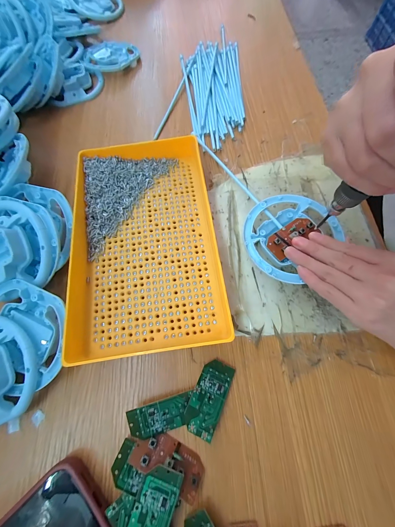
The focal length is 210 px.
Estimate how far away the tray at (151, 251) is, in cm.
23.2
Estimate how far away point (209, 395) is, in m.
0.184
